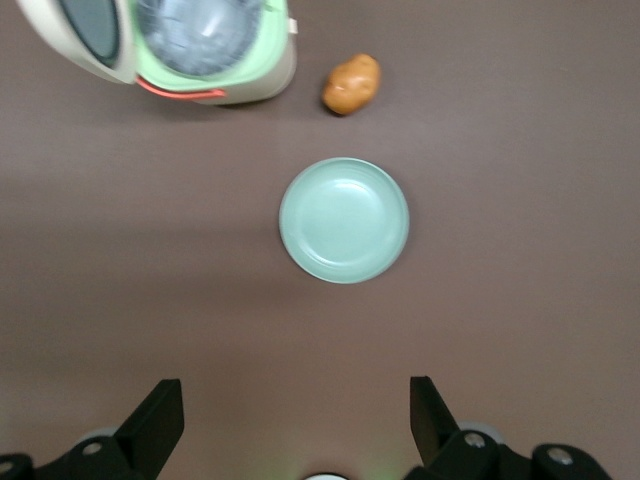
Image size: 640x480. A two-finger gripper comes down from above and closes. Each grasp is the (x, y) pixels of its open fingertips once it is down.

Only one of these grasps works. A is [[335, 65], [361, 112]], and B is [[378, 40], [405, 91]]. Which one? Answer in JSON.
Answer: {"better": "A", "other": "misses"}

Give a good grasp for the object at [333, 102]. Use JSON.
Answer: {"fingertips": [[337, 61], [365, 112]]}

